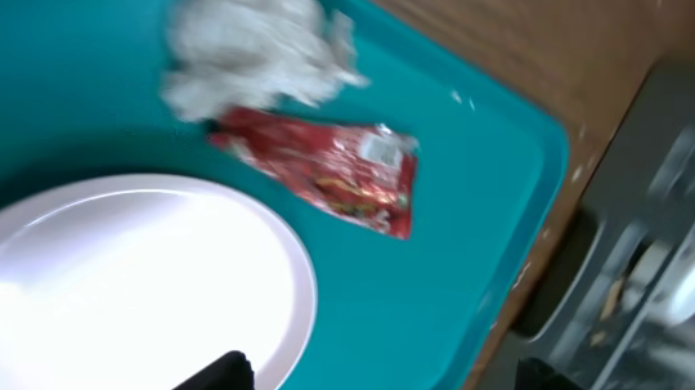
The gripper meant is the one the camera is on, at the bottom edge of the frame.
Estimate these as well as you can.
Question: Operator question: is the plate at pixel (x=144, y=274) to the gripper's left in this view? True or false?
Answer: true

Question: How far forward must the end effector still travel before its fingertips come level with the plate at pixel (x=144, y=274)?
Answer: 0.117 meters in the pointing direction.

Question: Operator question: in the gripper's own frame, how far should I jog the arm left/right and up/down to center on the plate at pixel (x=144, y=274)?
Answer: Shift 0.128 meters left and 0.049 meters down.

